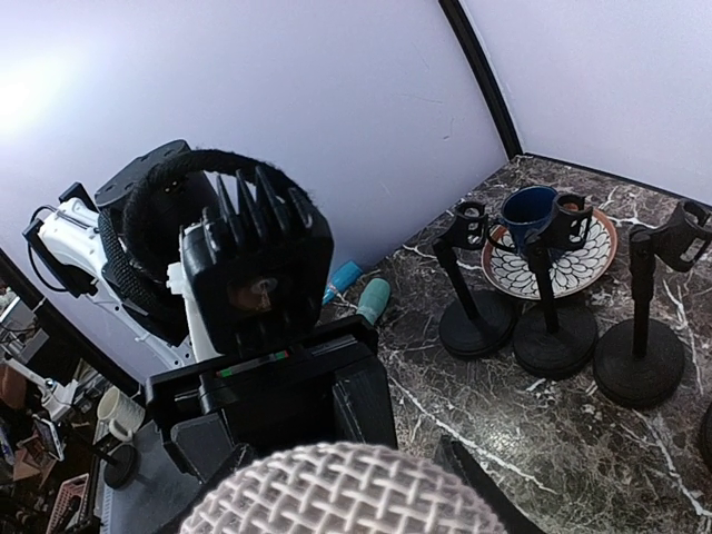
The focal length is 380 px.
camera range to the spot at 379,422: 12.9 cm
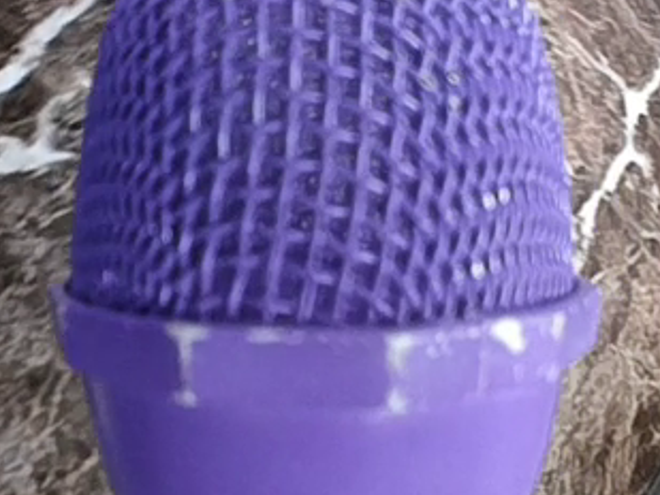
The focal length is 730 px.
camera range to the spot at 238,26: 5.3 cm
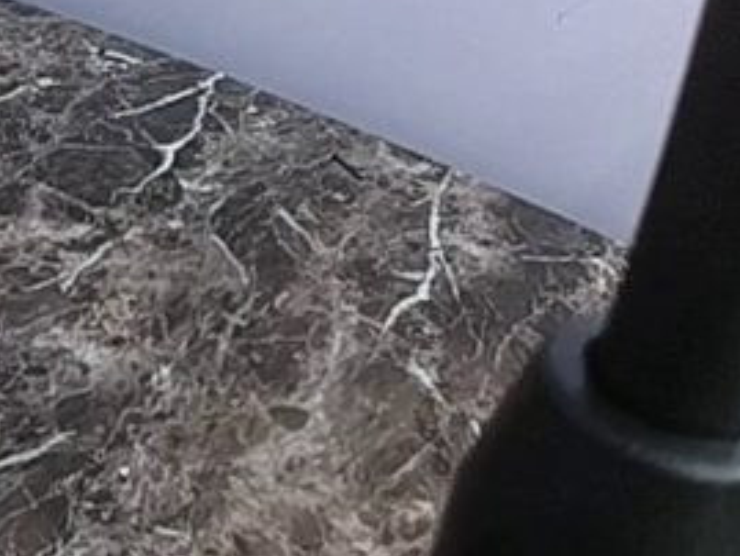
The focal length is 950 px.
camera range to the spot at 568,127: 67.5 cm
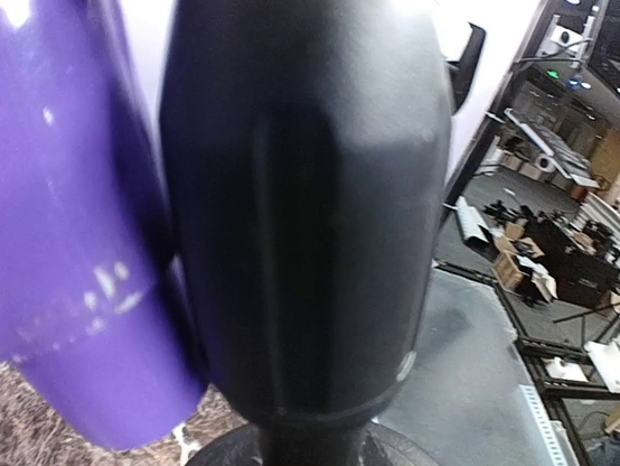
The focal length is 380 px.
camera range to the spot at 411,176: 3.8 cm
